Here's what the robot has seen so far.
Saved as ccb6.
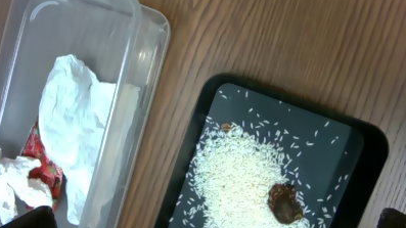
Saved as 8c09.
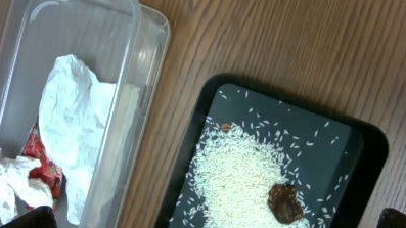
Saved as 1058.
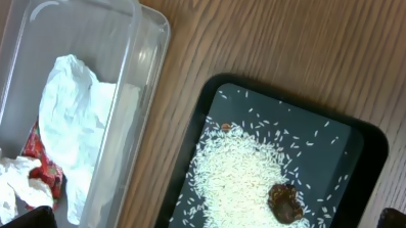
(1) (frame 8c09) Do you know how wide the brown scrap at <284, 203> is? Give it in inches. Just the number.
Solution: 1.2
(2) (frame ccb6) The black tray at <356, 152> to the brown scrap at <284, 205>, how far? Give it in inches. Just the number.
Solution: 3.7
